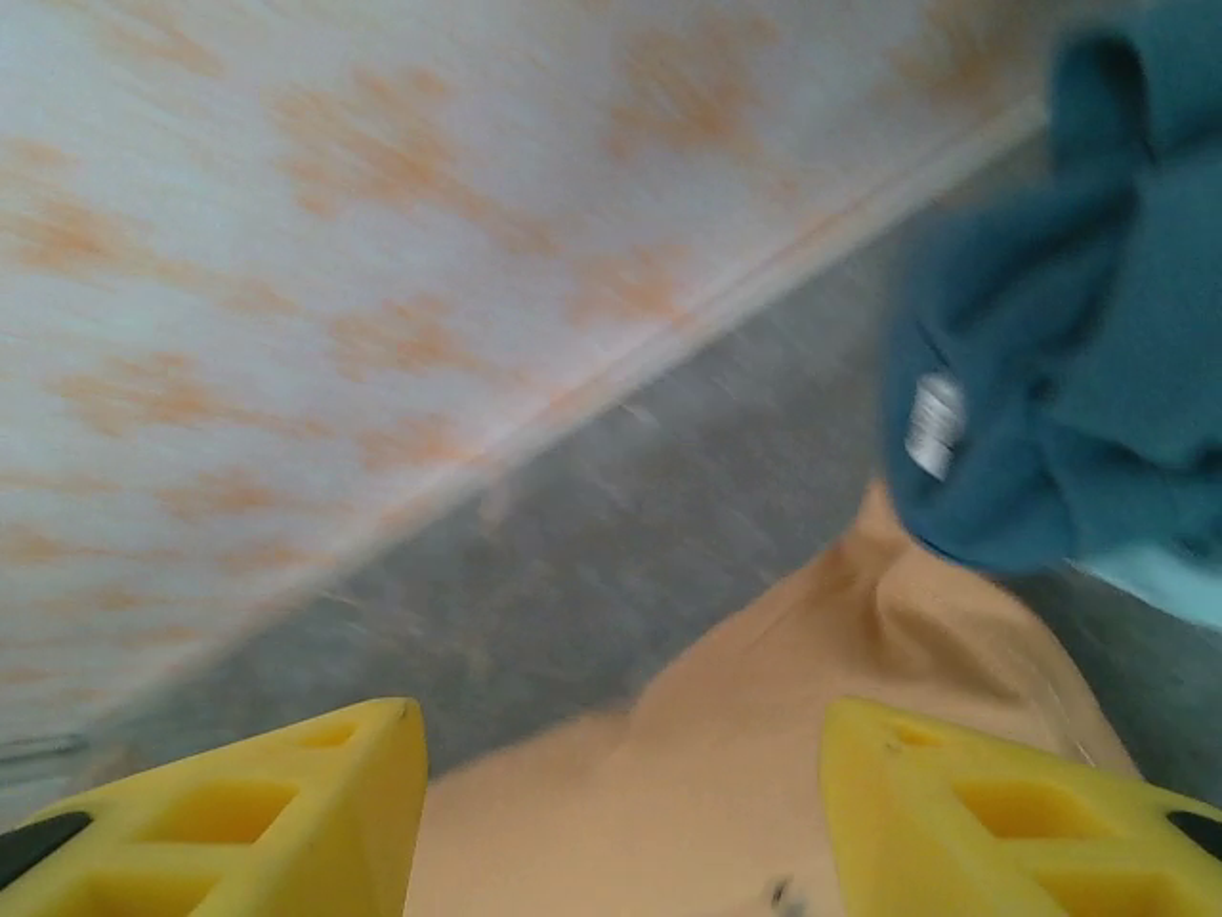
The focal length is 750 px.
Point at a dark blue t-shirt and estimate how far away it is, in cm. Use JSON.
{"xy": [1070, 287], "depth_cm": 13.8}
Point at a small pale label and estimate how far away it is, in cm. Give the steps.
Position in the image: (932, 425)
Opposite edges: (925, 471), (948, 372)
Apparent span = √((948 − 925)² + (471 − 372)²) = 102 px
Real span ≈ 2.1 cm
Distance = focal length × real span / apparent span = 750 × 2.1 / 102 = 15.4 cm
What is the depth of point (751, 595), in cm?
29.5
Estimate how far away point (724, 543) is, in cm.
30.4
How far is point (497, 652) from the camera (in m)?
0.368
